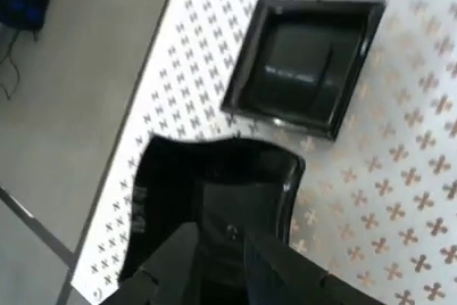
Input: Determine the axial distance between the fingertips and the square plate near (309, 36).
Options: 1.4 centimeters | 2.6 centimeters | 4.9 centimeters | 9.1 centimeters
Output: 9.1 centimeters
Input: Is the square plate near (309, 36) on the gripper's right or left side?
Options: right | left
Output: right
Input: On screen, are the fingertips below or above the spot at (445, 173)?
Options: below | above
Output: below
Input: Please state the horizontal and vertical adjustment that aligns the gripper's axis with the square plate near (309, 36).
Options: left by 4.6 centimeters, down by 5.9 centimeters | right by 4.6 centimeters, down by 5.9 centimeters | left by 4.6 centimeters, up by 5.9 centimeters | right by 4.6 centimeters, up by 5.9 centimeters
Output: right by 4.6 centimeters, up by 5.9 centimeters
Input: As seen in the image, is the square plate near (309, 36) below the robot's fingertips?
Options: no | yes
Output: no
